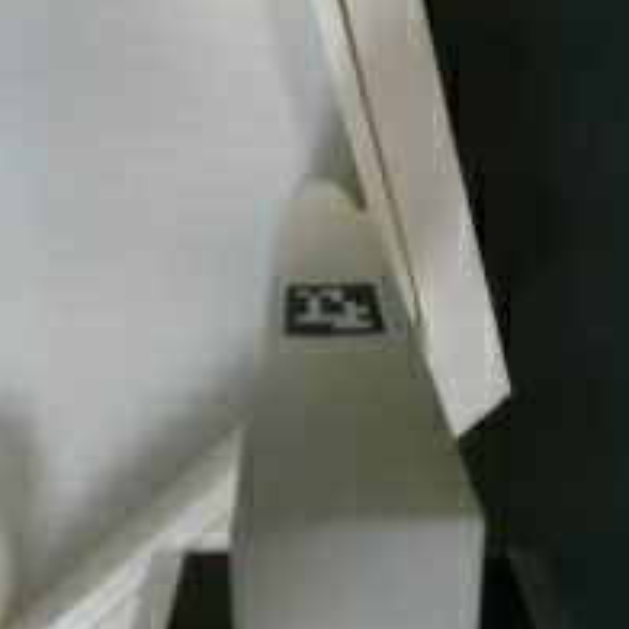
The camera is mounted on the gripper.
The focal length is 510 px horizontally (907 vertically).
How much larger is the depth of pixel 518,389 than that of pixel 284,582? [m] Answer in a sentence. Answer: The depth offset of pixel 518,389 relative to pixel 284,582 is 0.134 m.
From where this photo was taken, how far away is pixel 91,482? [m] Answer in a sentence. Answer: Pixel 91,482 is at a depth of 0.206 m.
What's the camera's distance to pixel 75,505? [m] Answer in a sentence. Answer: The estimated depth of pixel 75,505 from the camera is 0.208 m.
